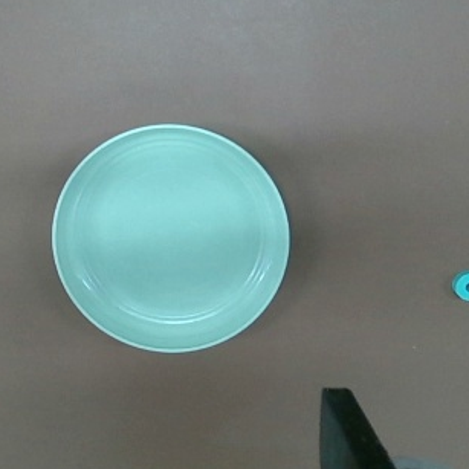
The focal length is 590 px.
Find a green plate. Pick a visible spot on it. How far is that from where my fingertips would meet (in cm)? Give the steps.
Where the fingertips would meet: at (147, 401), depth ≈ 16.4 cm
Green plate: at (171, 225), depth ≈ 51.2 cm
Ahead = object depth − fingertip depth = 51.2 − 16.4 = 34.8 cm
Right of the fingertips ≈ -0.1 cm
Down from the fingertips ≈ -2.1 cm
Total distance = √(ahead² + right² + down²) = √(34.8² + (-0.1)² + (-2.1)²) = 34.9 cm
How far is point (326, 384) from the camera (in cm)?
54.0
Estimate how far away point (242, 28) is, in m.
0.485
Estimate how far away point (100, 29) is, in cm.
48.8
